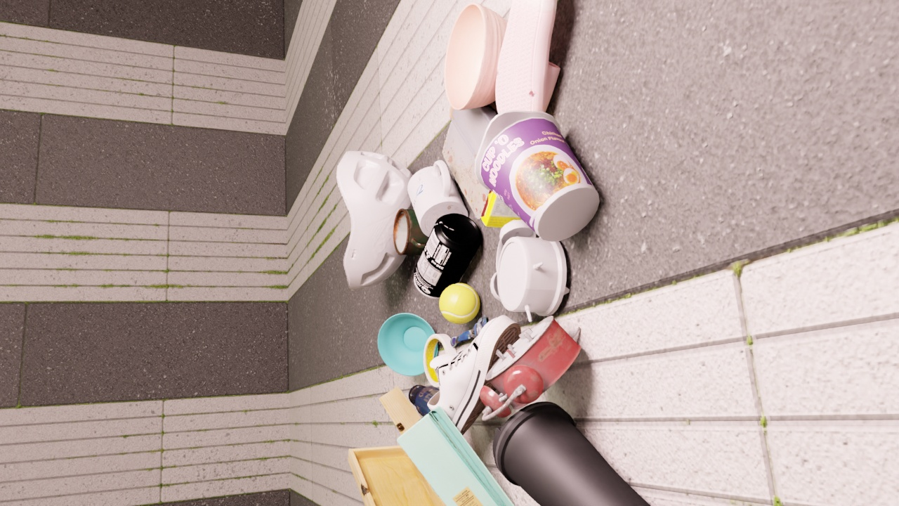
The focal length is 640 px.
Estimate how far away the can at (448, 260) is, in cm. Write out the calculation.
Edge pixels: (467, 216), (427, 296)
True size across the view: about 14.8 cm
Size in the image = sqrt((467 - 427)^2 + (296 - 216)^2) = 89 px
Distance = focal length * true size / size in the image = 640 * 14.8 / 89 = 106.4 cm
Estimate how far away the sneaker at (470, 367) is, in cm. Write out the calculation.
Edge pixels: (506, 316), (453, 423)
True size across the view: about 17.4 cm
Size in the image = sqrt((506 - 453)^2 + (423 - 316)^2) = 119 px
Distance = focal length * true size / size in the image = 640 * 17.4 / 119 = 93.6 cm
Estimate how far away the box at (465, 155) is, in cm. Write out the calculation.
Edge pixels: (484, 106), (475, 217)
True size across the view: about 17.8 cm
Size in the image = sqrt((484 - 475)^2 + (217 - 106)^2) = 111 px
Distance = focal length * true size / size in the image = 640 * 17.8 / 111 = 102.6 cm
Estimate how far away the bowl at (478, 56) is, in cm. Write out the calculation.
Edge pixels: (480, 4), (463, 110)
True size across the view: about 15.8 cm
Size in the image = sqrt((480 - 463)^2 + (110 - 4)^2) = 107 px
Distance = focal length * true size / size in the image = 640 * 15.8 / 107 = 94.5 cm
